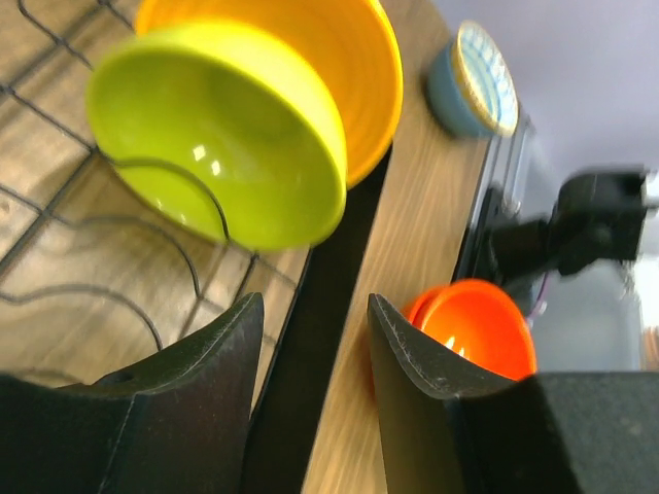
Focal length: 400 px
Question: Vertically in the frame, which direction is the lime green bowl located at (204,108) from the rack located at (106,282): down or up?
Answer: up

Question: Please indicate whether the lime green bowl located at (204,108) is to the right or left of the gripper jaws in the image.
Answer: left

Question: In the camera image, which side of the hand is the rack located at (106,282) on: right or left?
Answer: left

